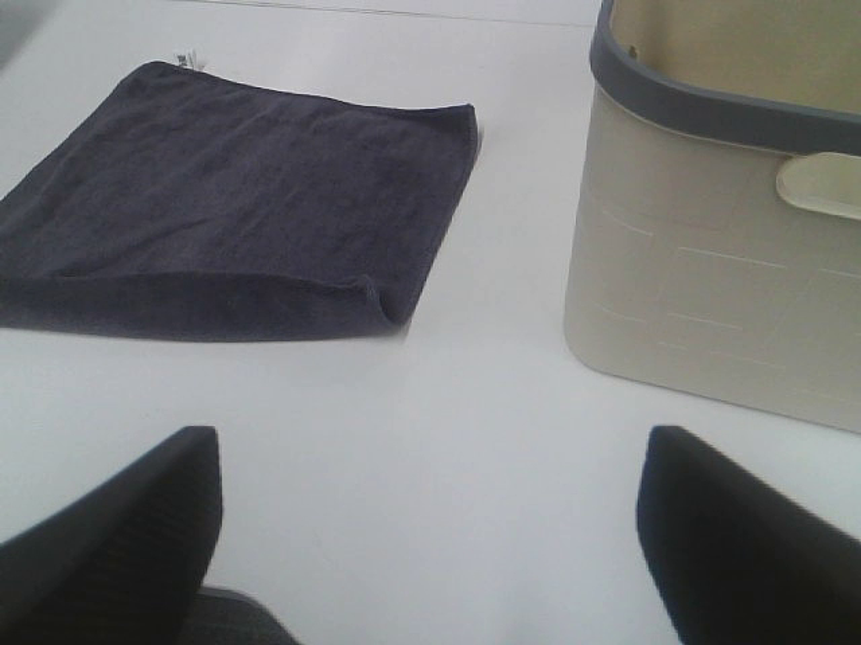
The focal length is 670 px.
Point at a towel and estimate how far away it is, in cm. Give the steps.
Pixel: (244, 202)
Edges: (12, 189), (448, 224)
Size in pixels = √((448 - 12)² + (224 - 189)²) = 437 px
Real size ≈ 34.2 cm
Depth = focal length · real size / size in pixels = 670 · 34.2 / 437 = 52.4 cm
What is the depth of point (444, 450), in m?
0.383
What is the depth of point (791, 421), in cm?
39.3
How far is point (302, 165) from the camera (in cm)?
54.5
